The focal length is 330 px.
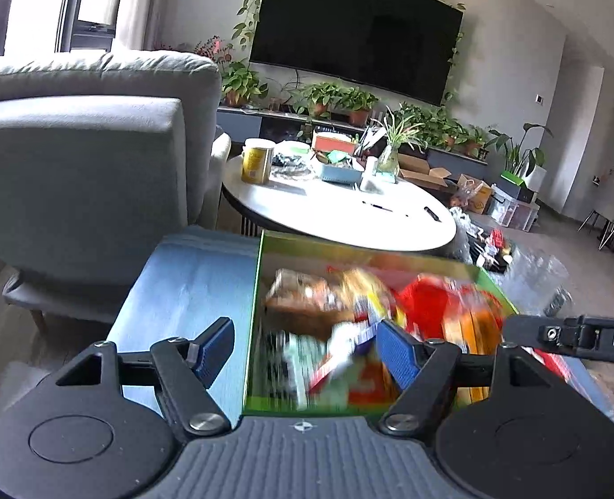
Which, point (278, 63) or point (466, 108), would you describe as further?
point (466, 108)

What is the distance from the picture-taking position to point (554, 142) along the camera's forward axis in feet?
9.21

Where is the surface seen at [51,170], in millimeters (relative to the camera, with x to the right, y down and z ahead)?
(-341, -105, 341)

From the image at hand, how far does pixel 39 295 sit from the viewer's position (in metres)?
0.59

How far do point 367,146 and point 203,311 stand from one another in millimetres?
1031

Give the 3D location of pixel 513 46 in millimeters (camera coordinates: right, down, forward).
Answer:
(1769, -1724, 2046)

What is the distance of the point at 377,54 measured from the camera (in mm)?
2001

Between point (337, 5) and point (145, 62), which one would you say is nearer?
point (145, 62)

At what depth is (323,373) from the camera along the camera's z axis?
18.6 centimetres

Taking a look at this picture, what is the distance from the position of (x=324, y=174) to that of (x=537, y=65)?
2.80 meters

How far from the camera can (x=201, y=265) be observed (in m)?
0.35

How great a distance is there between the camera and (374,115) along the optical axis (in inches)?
88.22

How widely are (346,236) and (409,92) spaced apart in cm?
199.3

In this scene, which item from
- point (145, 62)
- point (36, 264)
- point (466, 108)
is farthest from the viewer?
point (466, 108)

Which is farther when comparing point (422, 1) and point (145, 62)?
point (422, 1)

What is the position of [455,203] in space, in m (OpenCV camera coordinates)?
(1.088, -0.334, 2.264)

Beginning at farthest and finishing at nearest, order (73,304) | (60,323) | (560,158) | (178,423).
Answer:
(560,158) → (60,323) → (73,304) → (178,423)

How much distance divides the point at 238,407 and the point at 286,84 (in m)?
2.23

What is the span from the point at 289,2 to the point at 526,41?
6.844 feet

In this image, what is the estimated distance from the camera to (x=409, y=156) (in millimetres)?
2220

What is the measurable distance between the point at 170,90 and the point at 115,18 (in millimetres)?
1736

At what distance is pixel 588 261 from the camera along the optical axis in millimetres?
2194

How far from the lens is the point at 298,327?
0.23 meters
